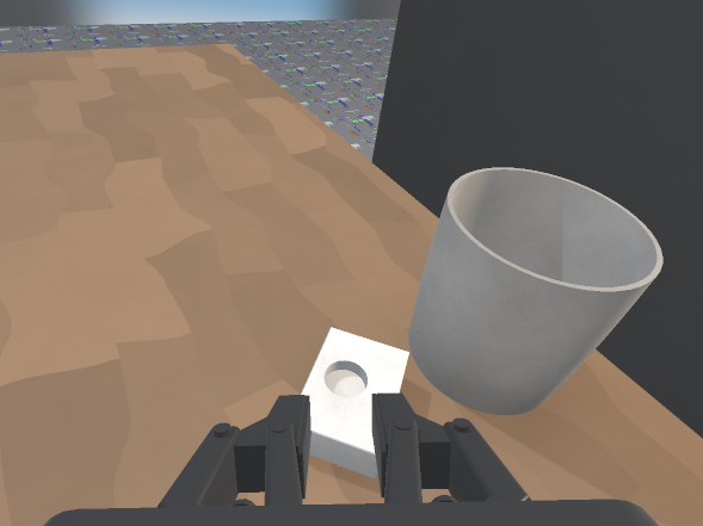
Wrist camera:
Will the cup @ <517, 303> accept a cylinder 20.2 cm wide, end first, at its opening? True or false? false
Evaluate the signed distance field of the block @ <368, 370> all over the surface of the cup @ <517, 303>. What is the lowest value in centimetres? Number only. 1.1
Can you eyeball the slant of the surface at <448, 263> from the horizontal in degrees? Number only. 90
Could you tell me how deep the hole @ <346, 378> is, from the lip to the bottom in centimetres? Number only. 0.8
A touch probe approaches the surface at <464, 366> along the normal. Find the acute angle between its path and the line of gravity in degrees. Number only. 87
